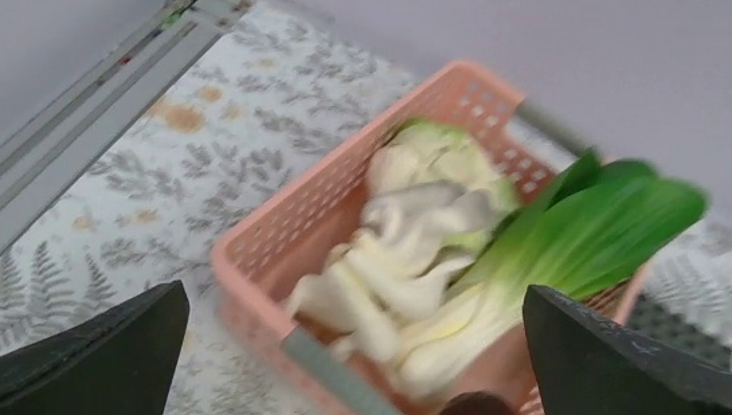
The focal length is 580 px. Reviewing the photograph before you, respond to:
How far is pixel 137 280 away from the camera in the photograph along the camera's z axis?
0.374 m

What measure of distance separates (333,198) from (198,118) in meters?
0.142

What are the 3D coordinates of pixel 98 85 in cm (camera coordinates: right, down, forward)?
(-22.3, -10.2, 48.0)

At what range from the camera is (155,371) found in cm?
12.5

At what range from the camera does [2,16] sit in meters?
0.389

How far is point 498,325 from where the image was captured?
1.167ft

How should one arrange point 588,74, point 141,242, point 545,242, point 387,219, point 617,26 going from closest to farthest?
point 387,219 → point 545,242 → point 141,242 → point 617,26 → point 588,74

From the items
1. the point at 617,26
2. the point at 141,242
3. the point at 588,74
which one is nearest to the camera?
the point at 141,242

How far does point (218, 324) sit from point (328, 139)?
197 mm

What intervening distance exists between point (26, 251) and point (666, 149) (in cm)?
55.8

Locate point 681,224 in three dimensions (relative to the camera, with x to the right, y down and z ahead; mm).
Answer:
(209, 12, 382)

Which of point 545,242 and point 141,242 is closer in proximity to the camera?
point 545,242

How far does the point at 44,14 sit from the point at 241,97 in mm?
157

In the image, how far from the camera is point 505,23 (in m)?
0.536

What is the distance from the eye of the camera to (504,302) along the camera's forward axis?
358 mm

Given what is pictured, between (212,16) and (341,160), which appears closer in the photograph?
(341,160)

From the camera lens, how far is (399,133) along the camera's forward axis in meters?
0.415

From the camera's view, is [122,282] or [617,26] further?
[617,26]

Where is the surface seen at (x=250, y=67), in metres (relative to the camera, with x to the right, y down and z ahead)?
(-0.105, -0.126, 0.526)

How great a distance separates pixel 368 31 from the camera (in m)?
0.591

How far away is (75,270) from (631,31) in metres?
0.477

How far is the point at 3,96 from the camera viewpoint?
42.2 centimetres

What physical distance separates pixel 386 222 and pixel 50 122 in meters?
0.291
